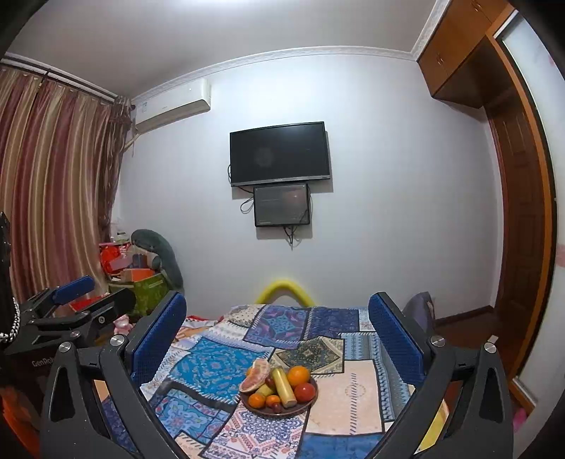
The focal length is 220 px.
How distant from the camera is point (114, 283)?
1.396m

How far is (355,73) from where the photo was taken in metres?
1.388

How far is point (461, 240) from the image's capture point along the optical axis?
1336 mm

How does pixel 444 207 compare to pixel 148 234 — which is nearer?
pixel 444 207

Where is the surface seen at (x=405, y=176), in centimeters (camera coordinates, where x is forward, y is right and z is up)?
(140.1, 97.7, 43.6)

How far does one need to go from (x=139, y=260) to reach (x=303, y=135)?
1591mm

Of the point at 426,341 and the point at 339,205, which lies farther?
the point at 339,205

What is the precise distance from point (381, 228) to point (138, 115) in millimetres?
2456

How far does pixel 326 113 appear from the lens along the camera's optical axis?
1.472m

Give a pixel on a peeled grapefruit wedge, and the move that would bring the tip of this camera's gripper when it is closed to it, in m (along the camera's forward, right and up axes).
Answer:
[254,379], offset (0.321, -0.054, -0.322)

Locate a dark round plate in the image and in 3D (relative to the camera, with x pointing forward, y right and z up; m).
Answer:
(304, 406), at (0.374, 0.064, -0.384)

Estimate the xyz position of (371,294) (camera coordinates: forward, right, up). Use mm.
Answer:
(1516, 728, -462)

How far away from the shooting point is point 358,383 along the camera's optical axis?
442 millimetres

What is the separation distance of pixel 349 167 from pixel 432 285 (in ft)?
3.866

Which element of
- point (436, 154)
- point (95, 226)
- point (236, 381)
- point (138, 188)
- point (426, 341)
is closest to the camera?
point (426, 341)

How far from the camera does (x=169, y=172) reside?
5.756 feet

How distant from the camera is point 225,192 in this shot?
1.667m

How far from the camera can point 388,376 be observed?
43.8 cm

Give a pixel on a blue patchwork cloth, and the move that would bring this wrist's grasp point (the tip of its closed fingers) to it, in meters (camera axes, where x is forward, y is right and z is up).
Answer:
(212, 367), offset (0.409, -0.190, -0.356)

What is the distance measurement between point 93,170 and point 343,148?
2.212m
